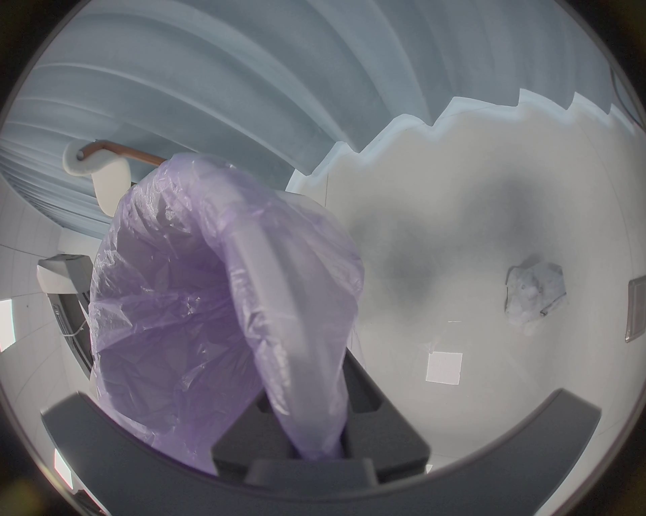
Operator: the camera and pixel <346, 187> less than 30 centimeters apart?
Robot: Nope
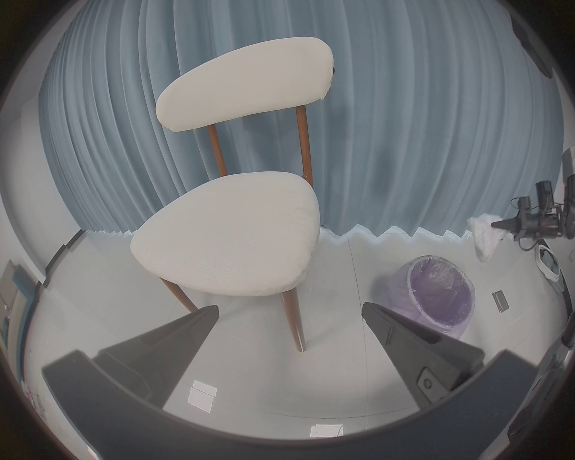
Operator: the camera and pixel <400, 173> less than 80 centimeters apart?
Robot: Yep
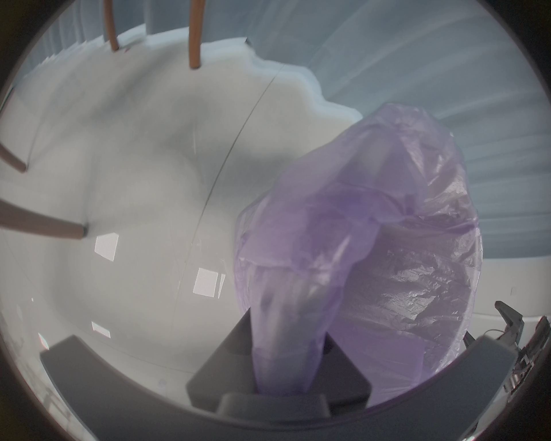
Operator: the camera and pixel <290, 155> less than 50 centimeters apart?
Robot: Yep
